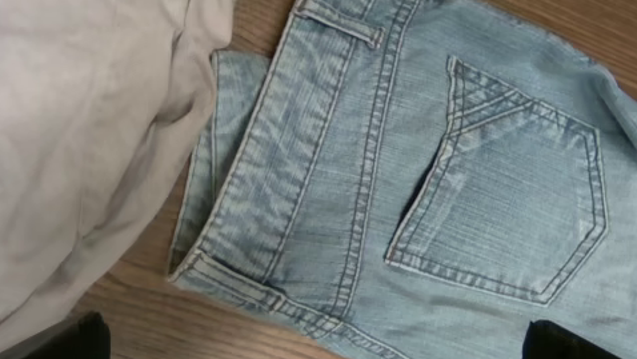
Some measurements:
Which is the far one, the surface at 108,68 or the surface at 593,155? the surface at 593,155
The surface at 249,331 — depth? 25.9 cm
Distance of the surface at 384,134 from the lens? 27.3 cm
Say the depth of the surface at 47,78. 20.6 cm
